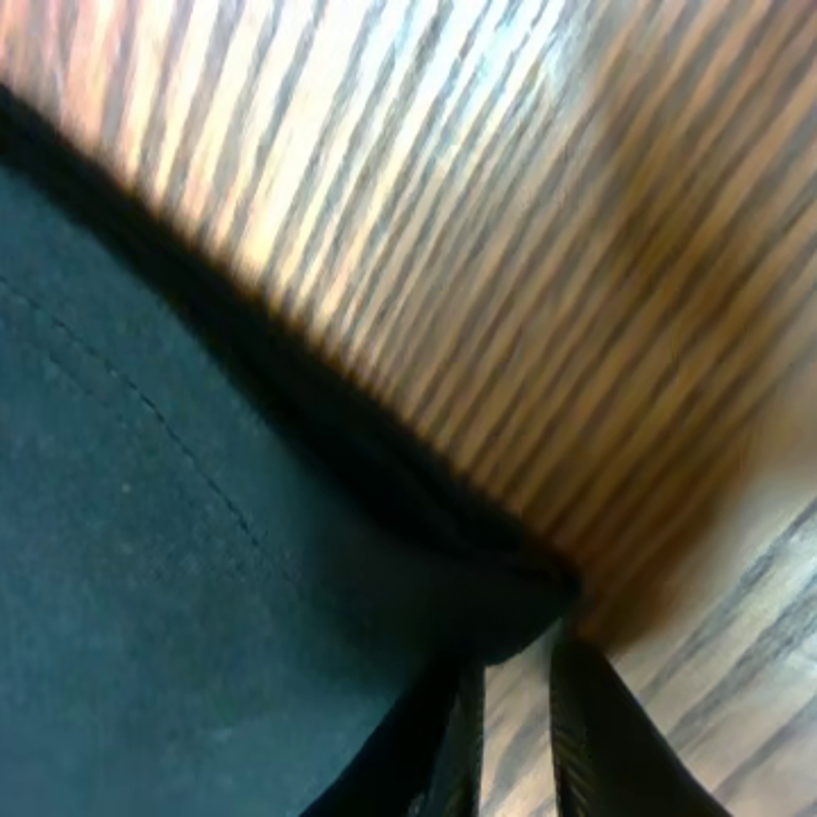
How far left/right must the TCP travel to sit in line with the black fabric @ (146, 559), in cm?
left by 5.2 centimetres

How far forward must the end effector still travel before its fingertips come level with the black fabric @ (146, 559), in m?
~0.013 metres

